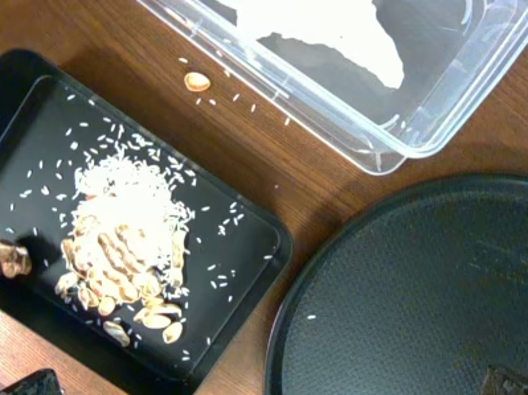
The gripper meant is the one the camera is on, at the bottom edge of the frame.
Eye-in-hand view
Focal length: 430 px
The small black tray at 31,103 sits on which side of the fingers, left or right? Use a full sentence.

The side of the gripper that the small black tray at 31,103 is on is the left.

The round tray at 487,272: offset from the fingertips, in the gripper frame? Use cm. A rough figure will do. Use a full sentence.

In the gripper's frame, the offset from the fingertips to the round tray at 487,272 is 19 centimetres right, 12 centimetres down and 25 centimetres forward.

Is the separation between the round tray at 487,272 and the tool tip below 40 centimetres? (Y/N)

Y

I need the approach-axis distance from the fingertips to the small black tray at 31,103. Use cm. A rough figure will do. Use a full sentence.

Counting only the direction the gripper points, the small black tray at 31,103 is ahead of the jaw tips by 31 centimetres.

